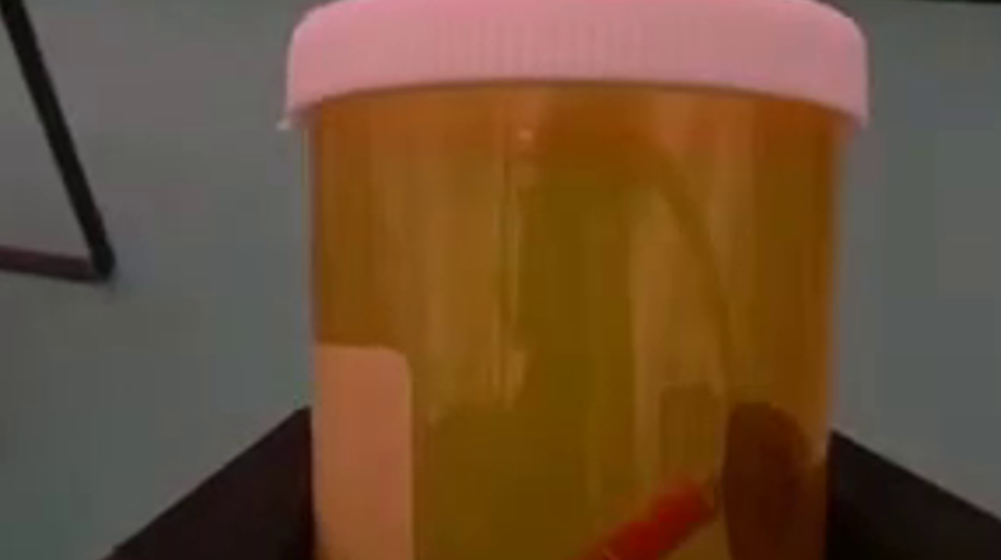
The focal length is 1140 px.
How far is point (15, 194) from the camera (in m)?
0.47
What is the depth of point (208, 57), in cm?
54.1
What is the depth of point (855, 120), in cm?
8.5
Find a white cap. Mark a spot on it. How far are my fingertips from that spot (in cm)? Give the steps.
Where the fingertips would meet: at (548, 465), depth ≈ 11.0 cm
White cap: at (579, 50), depth ≈ 7.4 cm
Forward = object depth − fingertip depth = 7.4 − 11.0 = -3.6 cm
Right of the fingertips ≈ -0.1 cm
Down from the fingertips ≈ -3.3 cm
Straight-line distance = √(forward² + right² + down²) = √((-3.6)² + (-0.1)² + (-3.3)²) = 4.9 cm
